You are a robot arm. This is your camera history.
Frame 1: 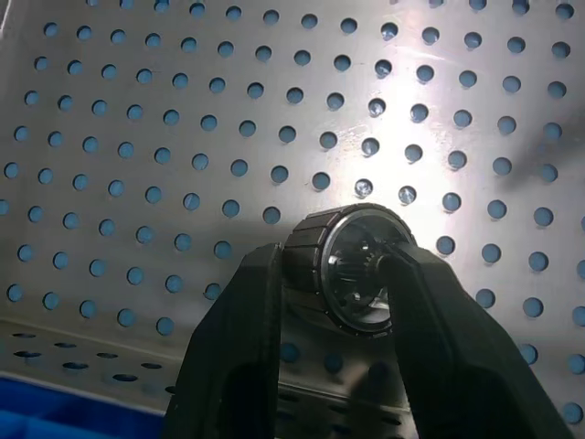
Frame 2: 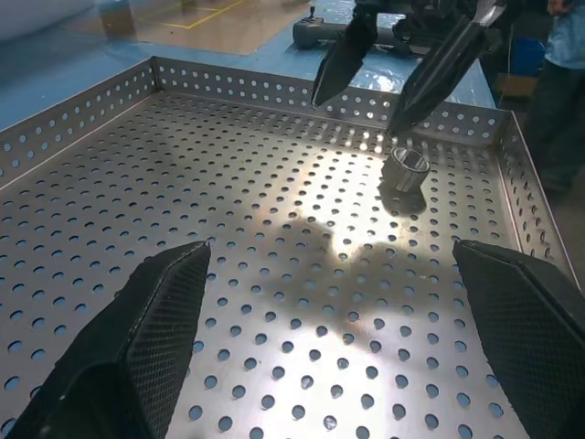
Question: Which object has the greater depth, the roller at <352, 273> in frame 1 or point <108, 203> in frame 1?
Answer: Point <108, 203> in frame 1

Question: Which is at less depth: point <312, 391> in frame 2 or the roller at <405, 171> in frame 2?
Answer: Point <312, 391> in frame 2

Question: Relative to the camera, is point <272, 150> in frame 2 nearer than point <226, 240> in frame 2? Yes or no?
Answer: No

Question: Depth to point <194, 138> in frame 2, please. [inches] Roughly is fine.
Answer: 15 inches

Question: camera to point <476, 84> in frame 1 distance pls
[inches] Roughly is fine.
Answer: 5 inches

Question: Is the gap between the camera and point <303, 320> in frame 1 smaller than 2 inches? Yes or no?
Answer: No

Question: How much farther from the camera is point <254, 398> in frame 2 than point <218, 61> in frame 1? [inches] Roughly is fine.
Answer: 2 inches

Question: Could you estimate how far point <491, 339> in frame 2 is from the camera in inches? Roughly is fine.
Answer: 3 inches

